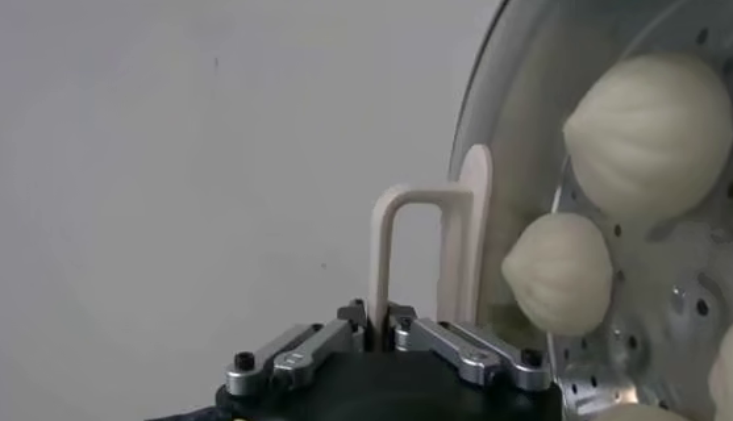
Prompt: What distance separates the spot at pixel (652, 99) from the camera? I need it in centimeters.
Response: 19.0 centimeters

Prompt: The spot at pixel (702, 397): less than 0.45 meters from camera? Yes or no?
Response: yes

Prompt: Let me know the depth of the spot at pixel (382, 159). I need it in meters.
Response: 0.506 meters

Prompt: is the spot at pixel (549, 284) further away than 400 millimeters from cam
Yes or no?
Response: no

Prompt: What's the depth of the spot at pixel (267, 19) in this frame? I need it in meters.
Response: 0.477 meters

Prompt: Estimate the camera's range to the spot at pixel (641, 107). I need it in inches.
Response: 7.5 inches

